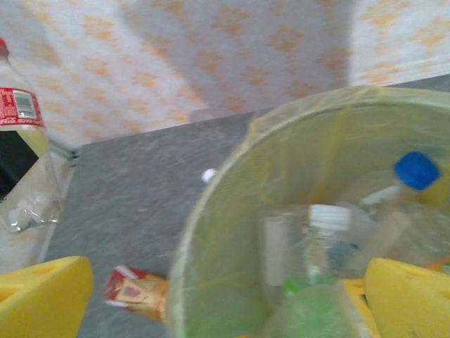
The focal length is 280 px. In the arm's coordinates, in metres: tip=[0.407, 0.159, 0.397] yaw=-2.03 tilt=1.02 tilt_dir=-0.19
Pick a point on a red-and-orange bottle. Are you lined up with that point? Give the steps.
Red-and-orange bottle: pixel (133, 292)
Going straight down, the gripper lands at: (334, 307)
Gap right in the image ≈ -0.314 m
Gap up in the image ≈ 0.026 m
Image right, in the arm's axes = (cos(yaw), sin(yaw)) = (cos(-2.03), sin(-2.03)) = (-0.443, -0.896)
Image up, in the arm's axes = (-sin(yaw), cos(yaw)) = (0.896, -0.443)
Move = gap right × image right + gap up × image up = -0.314 × (-0.443, -0.896) + 0.026 × (0.896, -0.443) = (0.162, 0.270) m
Target = tip + move = (0.407, 0.159) + (0.162, 0.270) = (0.569, 0.429) m
Distance to move = √(0.162² + 0.270²) = 0.315 m
Lined up (within 0.02 m)? 0.315 ≥ 0.02, so no
